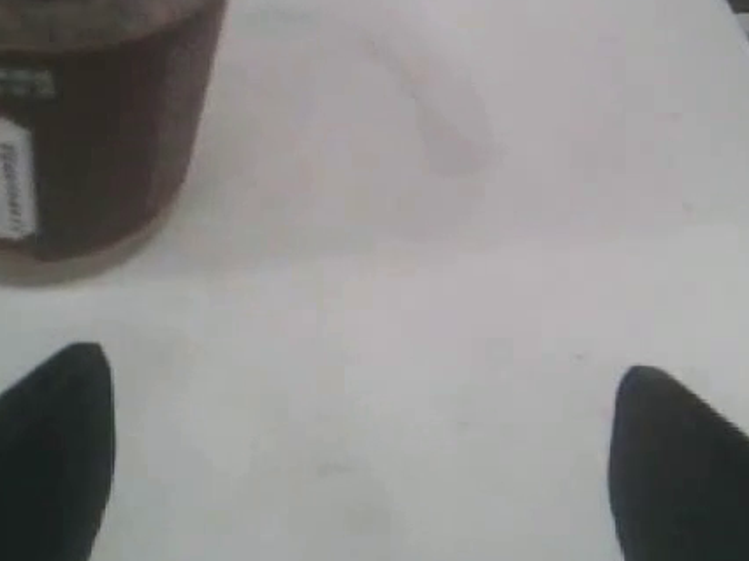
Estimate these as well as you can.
In the wrist camera image, the vertical offset of the dark silver-lidded jar at x=30, y=50 from the gripper's pointing line is 4.5 cm up.
In this image, the dark silver-lidded jar at x=30, y=50 sits on the gripper's left.
Ignoring sideways offset, the dark silver-lidded jar at x=30, y=50 is ahead of the fingertips along the tool axis by 3.3 cm.
